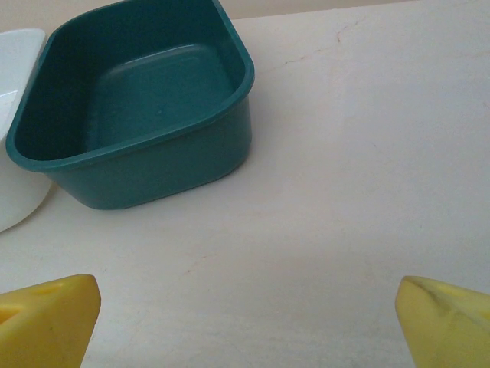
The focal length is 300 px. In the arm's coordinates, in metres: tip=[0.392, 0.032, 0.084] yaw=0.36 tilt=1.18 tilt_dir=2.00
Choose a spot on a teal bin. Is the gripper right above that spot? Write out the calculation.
Teal bin: at (133, 115)
Spot straight below the gripper: (269, 345)
Error right in the picture ≈ -0.121 m
Error up in the picture ≈ 0.203 m
Picture right, in the arm's axes = (cos(yaw), sin(yaw)) = (cos(0.36), sin(0.36)) = (0.936, 0.352)
Picture up, in the arm's axes = (-sin(yaw), cos(yaw)) = (-0.352, 0.936)
Move = error right × picture right + error up × picture up = -0.121 × (0.936, 0.352) + 0.203 × (-0.352, 0.936) = (-0.185, 0.147) m
Target = tip + move = (0.392, 0.032) + (-0.185, 0.147) = (0.207, 0.179) m
Length of the move = √((-0.185)² + 0.147²) = 0.236 m
Lined up (within 0.02 m)? 0.236 ≥ 0.02, so no
